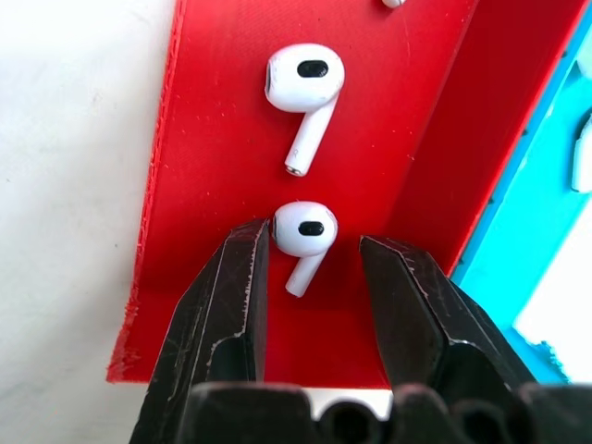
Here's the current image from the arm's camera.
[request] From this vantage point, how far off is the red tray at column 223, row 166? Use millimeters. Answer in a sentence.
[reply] The red tray at column 223, row 166 is at a depth of 93 millimetres.
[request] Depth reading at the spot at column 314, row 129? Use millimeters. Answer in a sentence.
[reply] The depth of the spot at column 314, row 129 is 88 millimetres.
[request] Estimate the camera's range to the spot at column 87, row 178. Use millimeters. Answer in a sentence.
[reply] Judging by eye, the spot at column 87, row 178 is 89 millimetres from the camera.
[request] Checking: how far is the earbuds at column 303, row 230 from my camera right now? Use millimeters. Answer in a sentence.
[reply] The earbuds at column 303, row 230 have a depth from the camera of 95 millimetres.
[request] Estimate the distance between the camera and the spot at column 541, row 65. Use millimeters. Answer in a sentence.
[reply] The camera's distance to the spot at column 541, row 65 comes out to 72 millimetres.
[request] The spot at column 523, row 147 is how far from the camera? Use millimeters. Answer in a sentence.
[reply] The distance from the camera to the spot at column 523, row 147 is 77 millimetres.
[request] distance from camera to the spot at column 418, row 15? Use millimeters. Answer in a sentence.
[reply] In camera coordinates, the spot at column 418, row 15 has a depth of 89 millimetres.
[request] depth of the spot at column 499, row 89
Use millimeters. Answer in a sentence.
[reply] The z-distance from the camera to the spot at column 499, row 89 is 81 millimetres.
